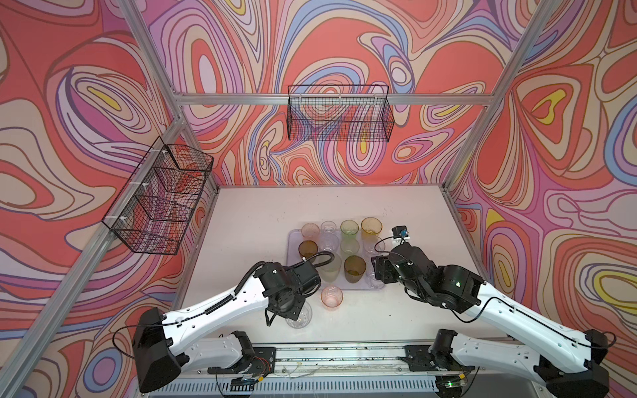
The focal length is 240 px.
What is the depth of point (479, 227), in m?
1.02
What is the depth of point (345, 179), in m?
1.25
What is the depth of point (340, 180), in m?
1.26
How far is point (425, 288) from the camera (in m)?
0.50
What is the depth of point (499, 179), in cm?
90.4
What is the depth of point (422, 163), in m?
1.18
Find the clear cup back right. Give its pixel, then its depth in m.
(370, 240), 0.992 m
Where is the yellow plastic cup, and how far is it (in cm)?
(371, 228), 102.4 cm
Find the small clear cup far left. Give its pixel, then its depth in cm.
(328, 228), 104.6 cm
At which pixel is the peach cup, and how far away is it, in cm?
(311, 231), 99.2 cm
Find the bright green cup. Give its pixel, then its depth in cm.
(349, 228), 103.1 cm
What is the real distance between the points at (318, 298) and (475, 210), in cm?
78.2
